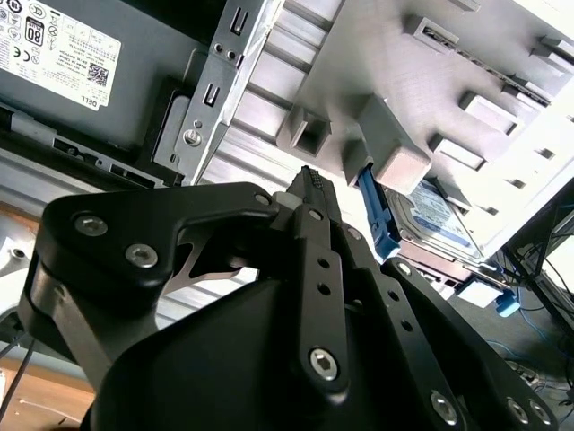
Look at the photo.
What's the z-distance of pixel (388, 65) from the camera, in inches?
12.6in
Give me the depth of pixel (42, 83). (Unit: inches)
7.6in
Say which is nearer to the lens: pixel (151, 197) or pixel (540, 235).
pixel (151, 197)
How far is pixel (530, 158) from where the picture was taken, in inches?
14.5in
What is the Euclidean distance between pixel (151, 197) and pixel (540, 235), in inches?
54.6in
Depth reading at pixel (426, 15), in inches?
11.7in
